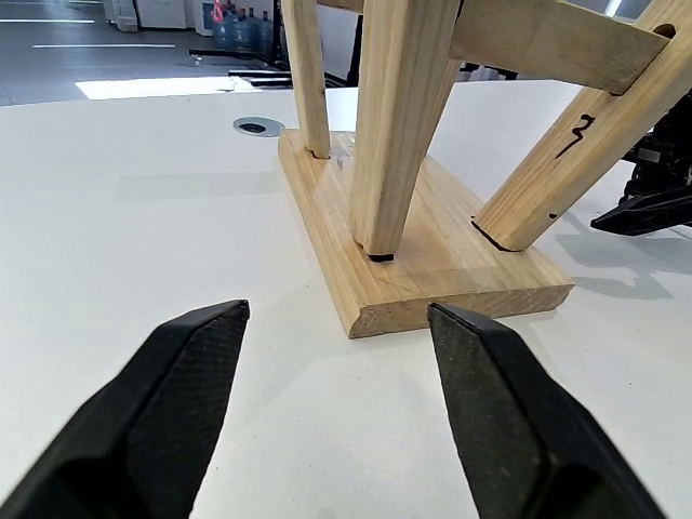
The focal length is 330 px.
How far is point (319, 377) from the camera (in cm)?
15.2
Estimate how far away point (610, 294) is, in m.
0.242
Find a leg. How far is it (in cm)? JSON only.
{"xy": [407, 32], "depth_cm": 10.9}
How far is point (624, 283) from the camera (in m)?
0.255
